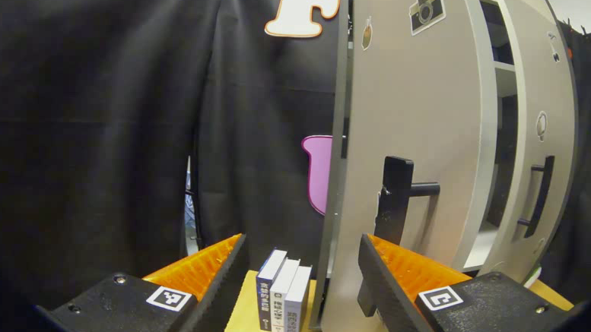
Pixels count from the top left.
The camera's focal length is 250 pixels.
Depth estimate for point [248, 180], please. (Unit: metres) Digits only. 0.723
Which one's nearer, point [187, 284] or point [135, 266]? point [187, 284]
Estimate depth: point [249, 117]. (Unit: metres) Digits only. 0.691
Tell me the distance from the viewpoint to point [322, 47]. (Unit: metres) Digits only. 0.629
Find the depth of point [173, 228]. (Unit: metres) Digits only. 0.612
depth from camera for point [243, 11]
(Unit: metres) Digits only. 0.635
